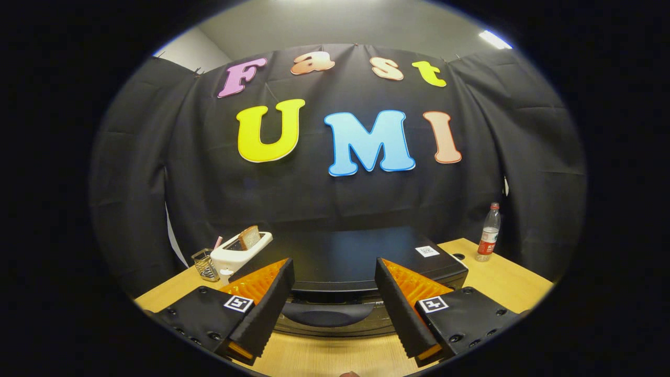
Give the 3D distance separating point [223, 100] and point [450, 246].
Answer: About 1251 millimetres.
Give the 3D distance separating point [300, 212] and point [227, 215].
Answer: About 324 millimetres.
Give the 3D distance separating point [252, 101] and point [450, 138].
Answer: About 920 millimetres.
How far is point [347, 191] from where the picture was taken?
Answer: About 612 millimetres.
distance from camera to point [227, 215]?
Answer: About 579 millimetres.
Is point [450, 138] out past 400 millimetres from the camera?
Answer: Yes.
Give me the range from the camera to point [223, 100].
Answer: About 551 millimetres.
Give me the depth of point [300, 212].
Answer: About 603 millimetres.
